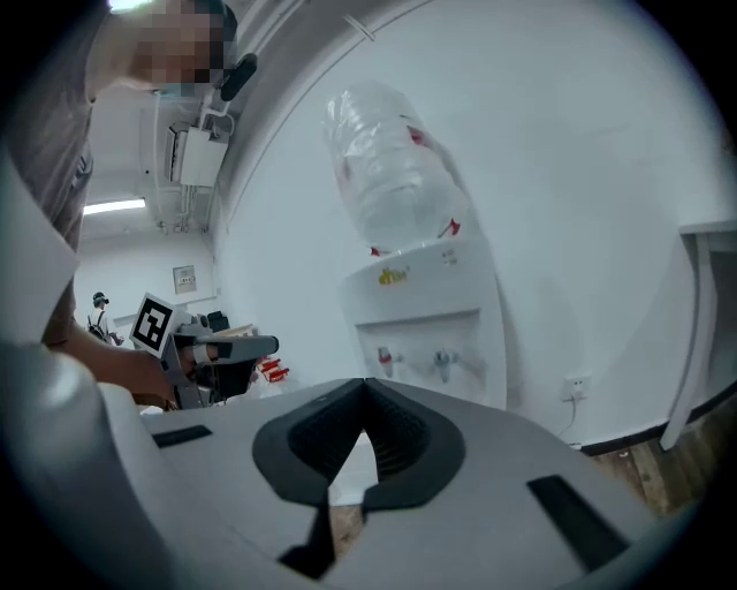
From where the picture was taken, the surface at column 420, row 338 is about 0.316 metres away.
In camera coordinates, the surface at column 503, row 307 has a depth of 0.417 metres.
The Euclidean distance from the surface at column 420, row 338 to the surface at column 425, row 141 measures 0.424 metres.
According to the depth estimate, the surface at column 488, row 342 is 0.220 metres from the camera.
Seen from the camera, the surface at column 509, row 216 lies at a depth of 0.370 metres.
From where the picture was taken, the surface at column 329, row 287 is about 0.839 metres away.
